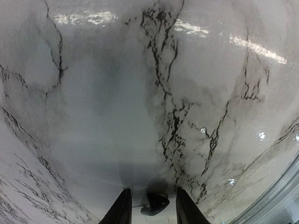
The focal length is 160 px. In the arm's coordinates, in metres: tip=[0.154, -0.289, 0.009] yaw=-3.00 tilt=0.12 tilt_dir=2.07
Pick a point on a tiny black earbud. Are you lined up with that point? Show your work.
Tiny black earbud: pixel (155, 204)
Where the gripper would land: (153, 197)
Offset right in the image ~ 0.001 m
Offset up in the image ~ -0.002 m
Image right, in the arm's axes = (cos(yaw), sin(yaw)) = (cos(-3.00), sin(-3.00)) = (-0.990, -0.141)
Image up, in the arm's axes = (-sin(yaw), cos(yaw)) = (0.141, -0.990)
Move = offset right * image right + offset up * image up = 0.001 * (-0.990, -0.141) + (-0.002) * (0.141, -0.990) = (-0.001, 0.002) m
New position = tip + move = (0.154, -0.289) + (-0.001, 0.002) = (0.153, -0.287) m
Distance to move = sqrt((-0.001)**2 + 0.002**2) = 0.002 m
Lined up (within 0.02 m)? 0.002 < 0.02, so yes
